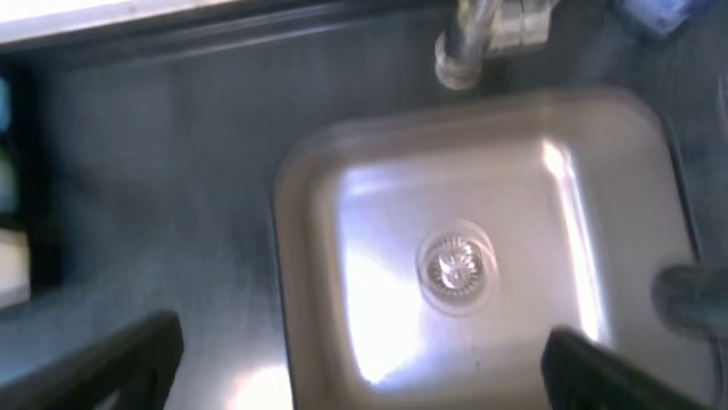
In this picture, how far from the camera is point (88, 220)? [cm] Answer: 41
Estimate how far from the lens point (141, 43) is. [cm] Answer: 40
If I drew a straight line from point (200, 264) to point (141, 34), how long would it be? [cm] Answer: 25
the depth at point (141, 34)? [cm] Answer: 39
